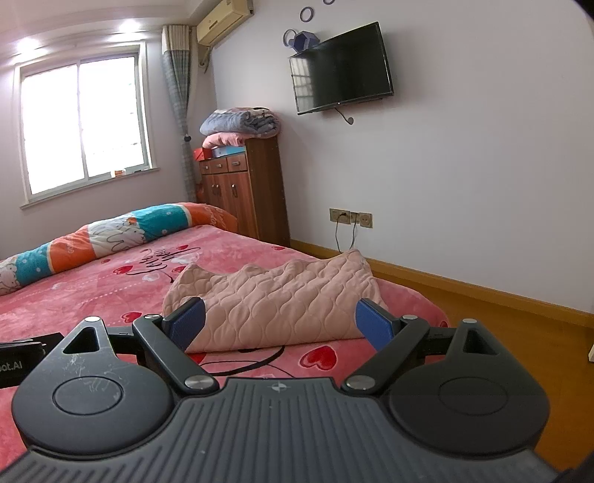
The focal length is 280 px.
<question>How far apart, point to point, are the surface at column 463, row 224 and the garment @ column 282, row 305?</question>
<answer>4ft</answer>
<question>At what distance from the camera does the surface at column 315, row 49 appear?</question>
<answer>4ft</answer>
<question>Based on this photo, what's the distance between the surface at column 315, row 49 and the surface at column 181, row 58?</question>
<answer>5ft</answer>
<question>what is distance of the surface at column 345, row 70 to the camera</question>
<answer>4ft</answer>
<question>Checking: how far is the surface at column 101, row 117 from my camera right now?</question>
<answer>7ft</answer>
